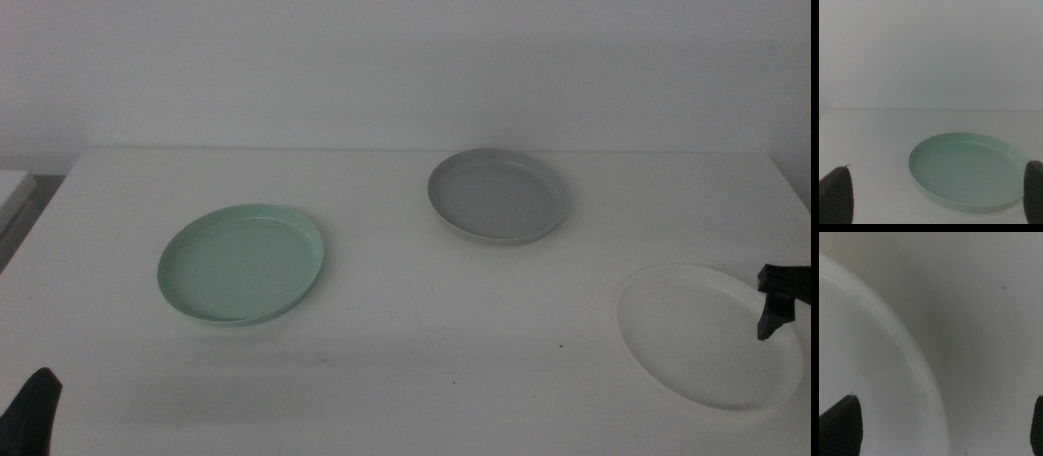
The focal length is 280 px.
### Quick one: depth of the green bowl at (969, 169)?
44.1 centimetres.

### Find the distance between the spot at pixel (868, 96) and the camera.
63.2 centimetres.

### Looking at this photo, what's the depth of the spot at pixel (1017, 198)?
36.8 centimetres.

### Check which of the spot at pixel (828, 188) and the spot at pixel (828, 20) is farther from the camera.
The spot at pixel (828, 20).

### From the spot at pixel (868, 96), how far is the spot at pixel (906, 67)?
11.1 centimetres.

